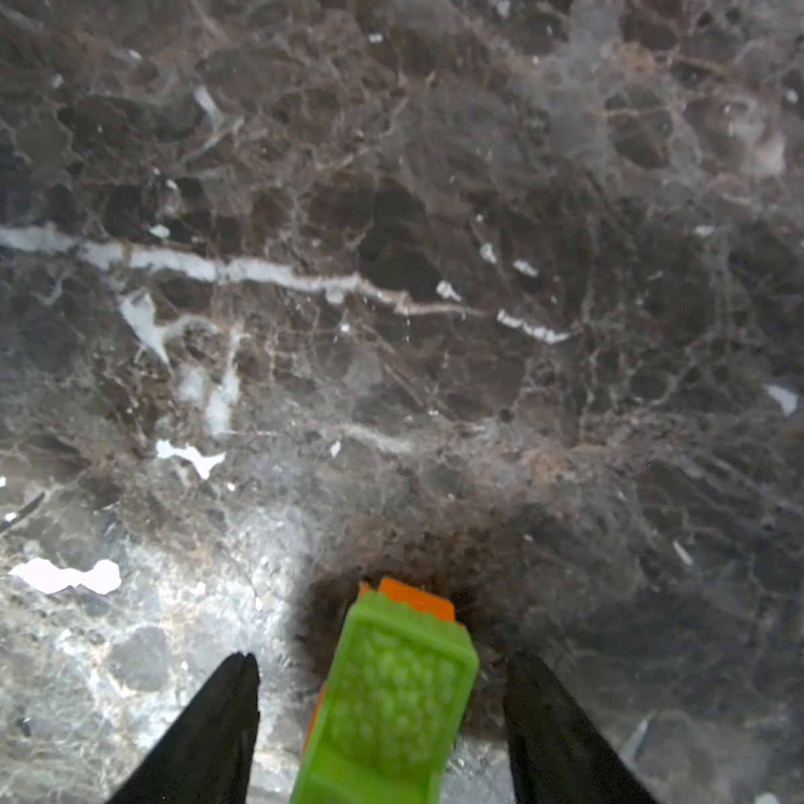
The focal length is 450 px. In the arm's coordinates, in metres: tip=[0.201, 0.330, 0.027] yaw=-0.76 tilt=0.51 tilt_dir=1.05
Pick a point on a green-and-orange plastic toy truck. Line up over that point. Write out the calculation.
Green-and-orange plastic toy truck: at (388, 696)
Spot straight below the gripper: (377, 670)
Offset right in the picture ≈ 0.004 m
Offset up in the picture ≈ 0.001 m
Picture right, in the arm's axes = (cos(yaw), sin(yaw)) = (cos(-0.76), sin(-0.76)) = (0.725, -0.689)
Picture up, in the arm's axes = (-sin(yaw), cos(yaw)) = (0.689, 0.725)
Move = offset right · picture right + offset up · picture up = 0.004 · (0.725, -0.689) + 0.001 · (0.689, 0.725) = (0.004, -0.002) m
New position = tip + move = (0.201, 0.330) + (0.004, -0.002) = (0.205, 0.328) m
Distance to move = √(0.004² + (-0.002)²) = 0.004 m
Lined up to begin with (within 0.02 m)? 0.004 < 0.02, so yes
